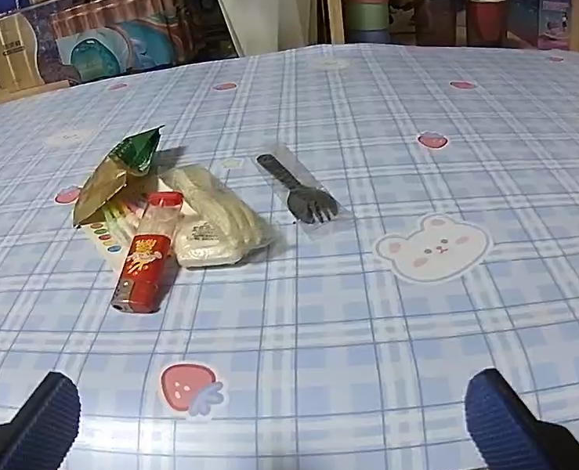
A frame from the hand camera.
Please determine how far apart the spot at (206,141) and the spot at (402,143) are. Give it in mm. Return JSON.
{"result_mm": 167}
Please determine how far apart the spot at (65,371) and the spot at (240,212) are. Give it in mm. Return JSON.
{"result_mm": 128}
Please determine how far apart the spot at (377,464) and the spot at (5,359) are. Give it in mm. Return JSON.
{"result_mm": 192}
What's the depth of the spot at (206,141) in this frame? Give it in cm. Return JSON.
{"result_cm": 41.2}
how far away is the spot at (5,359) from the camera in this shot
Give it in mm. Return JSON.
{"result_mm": 218}
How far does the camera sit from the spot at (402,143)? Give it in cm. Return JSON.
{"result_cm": 37.2}
